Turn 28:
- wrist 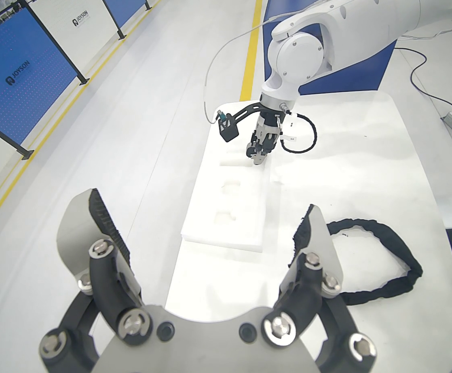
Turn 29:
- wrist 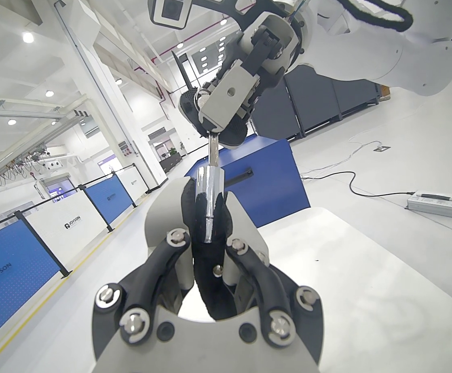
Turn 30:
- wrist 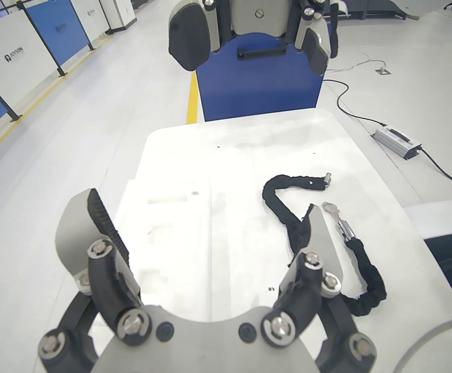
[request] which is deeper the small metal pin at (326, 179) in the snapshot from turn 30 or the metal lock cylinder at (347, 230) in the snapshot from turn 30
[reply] Seen from the camera, of the small metal pin at (326, 179) in the snapshot from turn 30 and the metal lock cylinder at (347, 230) in the snapshot from turn 30 the further one is the small metal pin.
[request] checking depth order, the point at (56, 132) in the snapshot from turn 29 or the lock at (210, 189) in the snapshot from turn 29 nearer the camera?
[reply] The nearer to the camera, of the point at (56, 132) in the snapshot from turn 29 and the lock at (210, 189) in the snapshot from turn 29, is the lock at (210, 189) in the snapshot from turn 29.
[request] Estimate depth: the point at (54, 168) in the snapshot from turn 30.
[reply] Along the camera's viewing axis, the point at (54, 168) in the snapshot from turn 30 is 1.54 m out.
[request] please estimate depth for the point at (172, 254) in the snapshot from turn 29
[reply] The point at (172, 254) in the snapshot from turn 29 sits 0.08 m from the camera.
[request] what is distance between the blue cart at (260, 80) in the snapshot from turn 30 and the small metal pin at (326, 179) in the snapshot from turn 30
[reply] The direct distance between the blue cart at (260, 80) in the snapshot from turn 30 and the small metal pin at (326, 179) in the snapshot from turn 30 works out to 0.39 m.
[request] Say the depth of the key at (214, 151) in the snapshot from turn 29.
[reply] Measured from the camera, the key at (214, 151) in the snapshot from turn 29 is 0.14 m away.
